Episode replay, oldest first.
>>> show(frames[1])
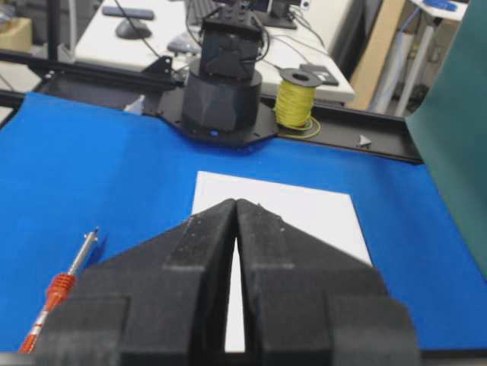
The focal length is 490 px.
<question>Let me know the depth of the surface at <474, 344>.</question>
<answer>About 496 millimeters.</answer>
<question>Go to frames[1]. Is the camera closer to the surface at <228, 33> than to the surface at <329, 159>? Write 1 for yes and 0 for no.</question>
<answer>1</answer>
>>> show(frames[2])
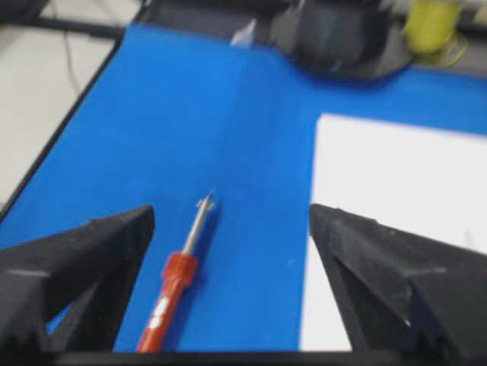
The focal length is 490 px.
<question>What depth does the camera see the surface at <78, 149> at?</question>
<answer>It's 549 millimeters away.</answer>
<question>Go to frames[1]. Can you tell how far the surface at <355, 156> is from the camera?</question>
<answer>807 millimeters.</answer>
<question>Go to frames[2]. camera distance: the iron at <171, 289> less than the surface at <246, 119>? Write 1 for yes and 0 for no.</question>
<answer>1</answer>
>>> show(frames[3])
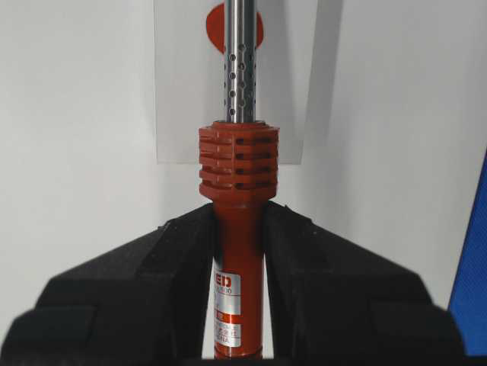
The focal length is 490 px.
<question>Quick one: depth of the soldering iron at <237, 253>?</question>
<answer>Around 152 millimeters.</answer>
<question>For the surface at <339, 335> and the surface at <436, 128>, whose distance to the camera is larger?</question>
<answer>the surface at <436, 128></answer>
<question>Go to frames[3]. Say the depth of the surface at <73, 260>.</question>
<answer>I'd estimate 222 millimeters.</answer>
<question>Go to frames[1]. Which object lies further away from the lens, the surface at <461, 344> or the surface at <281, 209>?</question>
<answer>The more distant is the surface at <281, 209>.</answer>
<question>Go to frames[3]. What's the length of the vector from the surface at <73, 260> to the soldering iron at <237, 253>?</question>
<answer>Best guess: 102 millimeters.</answer>
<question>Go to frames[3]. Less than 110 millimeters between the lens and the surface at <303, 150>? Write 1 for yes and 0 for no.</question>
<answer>0</answer>
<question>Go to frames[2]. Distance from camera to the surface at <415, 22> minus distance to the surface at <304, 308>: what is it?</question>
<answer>Roughly 236 millimeters farther from the camera.</answer>
